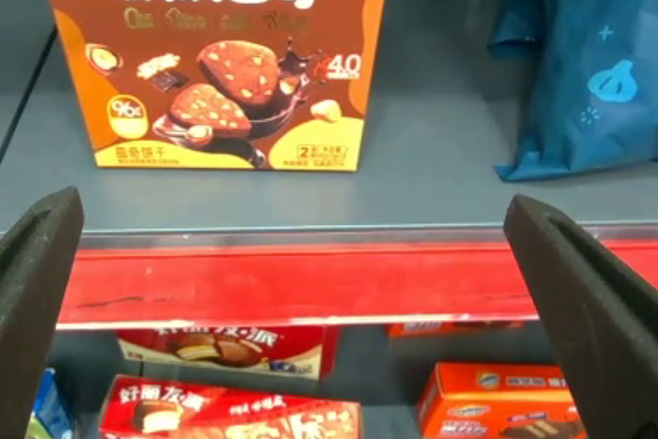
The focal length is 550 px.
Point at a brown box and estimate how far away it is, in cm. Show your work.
Pixel: (217, 12)
Endpoints: (65, 45), (375, 45)
Size in pixels = 375 - 65 = 310 px
Physical size ~ 13.0 cm
Distance = focal length * physical size / size in pixels = 550 * 13.0 / 310 = 23.1 cm
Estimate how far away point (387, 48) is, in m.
0.37
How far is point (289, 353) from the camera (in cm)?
60.3
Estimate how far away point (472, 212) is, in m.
0.27
